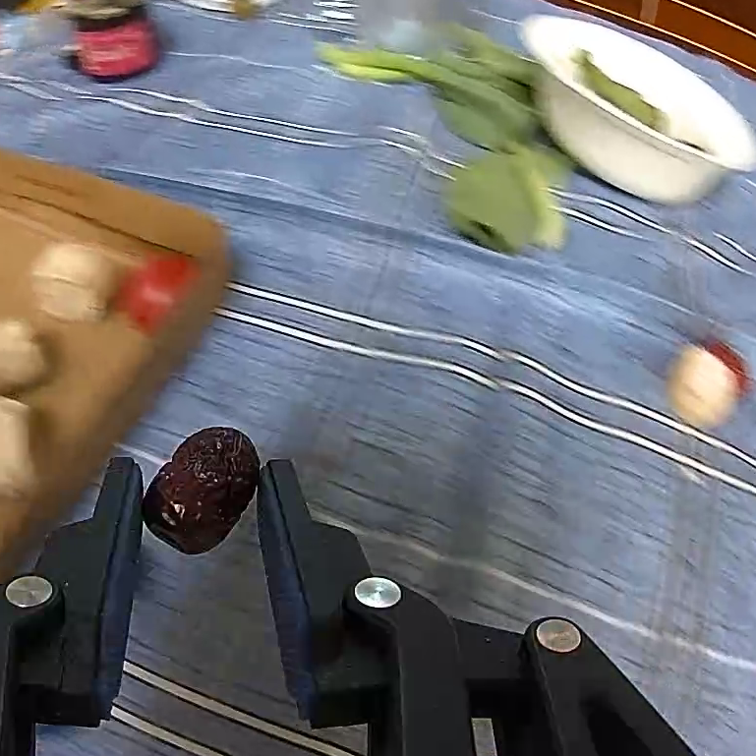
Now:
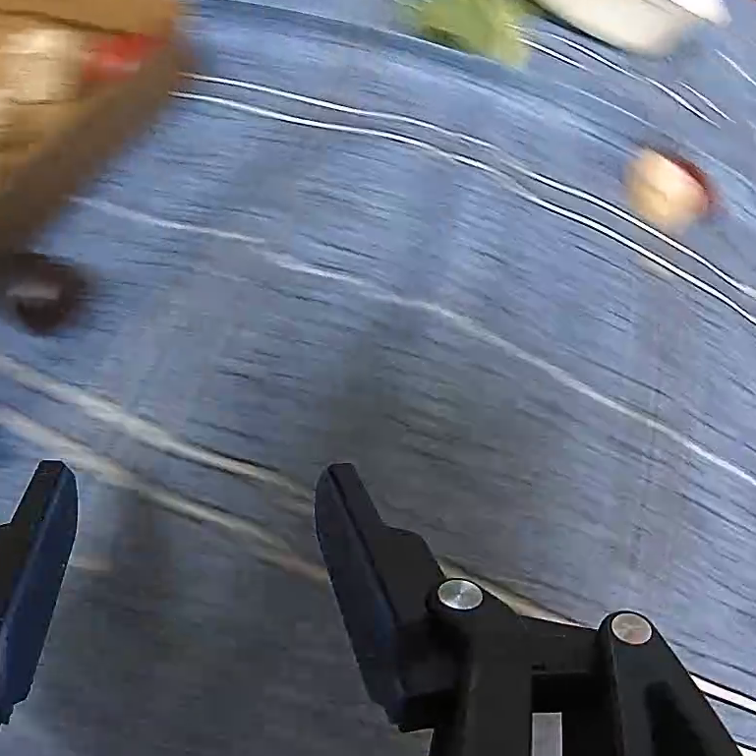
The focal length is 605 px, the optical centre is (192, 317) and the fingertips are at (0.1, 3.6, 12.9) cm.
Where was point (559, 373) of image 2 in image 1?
[593, 610]
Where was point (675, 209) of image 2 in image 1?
[710, 405]
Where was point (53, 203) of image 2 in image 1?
[100, 463]
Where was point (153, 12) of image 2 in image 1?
[185, 226]
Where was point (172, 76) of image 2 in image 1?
[207, 299]
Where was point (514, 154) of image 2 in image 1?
[553, 366]
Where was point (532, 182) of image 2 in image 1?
[571, 396]
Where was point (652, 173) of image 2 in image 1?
[690, 373]
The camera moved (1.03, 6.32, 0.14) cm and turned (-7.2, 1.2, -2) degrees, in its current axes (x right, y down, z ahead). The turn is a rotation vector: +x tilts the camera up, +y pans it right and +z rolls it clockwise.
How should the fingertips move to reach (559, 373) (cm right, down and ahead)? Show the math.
Same point in image 1: (593, 610)
Lens distortion: too large to triangulate
Depth by eye ≈ 16.0 cm
Right of the camera ≈ 11.3 cm
Down from the camera ≈ 1.7 cm
From the fingertips = (right, down, depth) - fingertips = (11.3, 1.7, 16.0) - (0.1, 3.6, 12.9) = (11.2, -1.9, 3.1) cm
Between the fingers? no
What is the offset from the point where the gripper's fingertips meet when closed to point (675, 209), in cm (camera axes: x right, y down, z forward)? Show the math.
Same point in image 1: (710, 405)
Lens distortion: too large to triangulate
Depth by eye ≈ 17.9 cm
Right of the camera ≈ 19.0 cm
Down from the camera ≈ -4.3 cm
From the fingertips = (right, down, depth) - fingertips = (19.0, -4.3, 17.9) - (0.1, 3.6, 12.9) = (18.9, -7.9, 5.0) cm
Between the fingers? no
